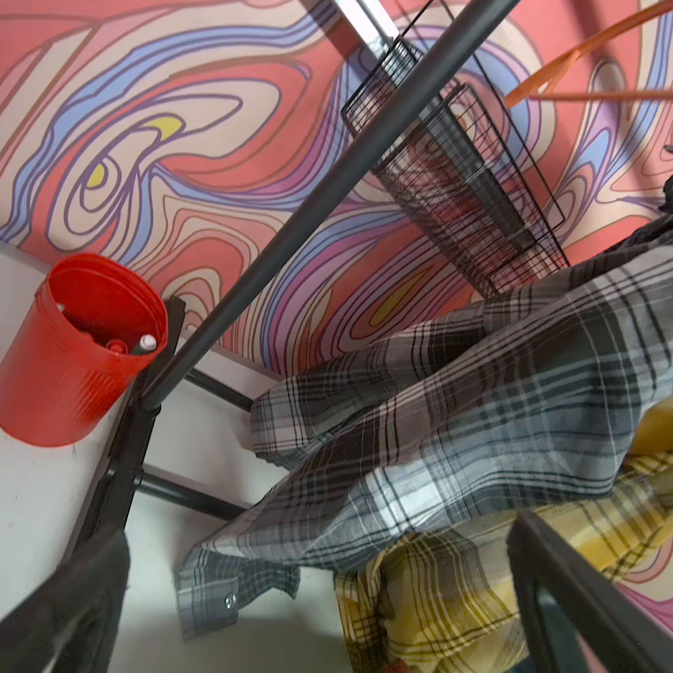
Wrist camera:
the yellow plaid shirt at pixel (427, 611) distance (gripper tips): 37.2 cm
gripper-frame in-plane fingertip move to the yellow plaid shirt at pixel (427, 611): 12.3 cm right, then 31.4 cm down
